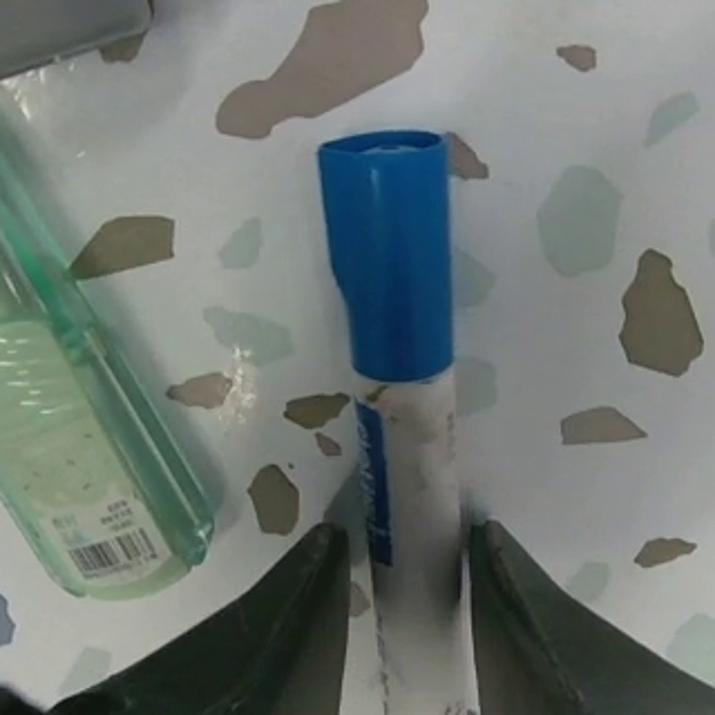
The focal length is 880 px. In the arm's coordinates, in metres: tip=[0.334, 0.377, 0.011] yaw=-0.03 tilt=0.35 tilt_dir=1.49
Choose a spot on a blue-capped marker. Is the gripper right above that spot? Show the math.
Blue-capped marker: at (385, 179)
Where the gripper would land: (402, 539)
Error right in the picture ≈ -0.002 m
Error up in the picture ≈ 0.064 m
Picture right, in the arm's axes = (cos(yaw), sin(yaw)) = (cos(-0.03), sin(-0.03)) = (1.000, -0.030)
Picture up, in the arm's axes = (-sin(yaw), cos(yaw)) = (0.030, 1.000)
Move = error right × picture right + error up × picture up = -0.002 × (1.000, -0.030) + 0.064 × (0.030, 1.000) = (0.000, 0.064) m
New position = tip + move = (0.334, 0.377) + (0.000, 0.064) = (0.334, 0.441) m
Length of the move = √(0.000² + 0.064²) = 0.064 m
Lined up (within 0.02 m)? 0.064 ≥ 0.02, so no
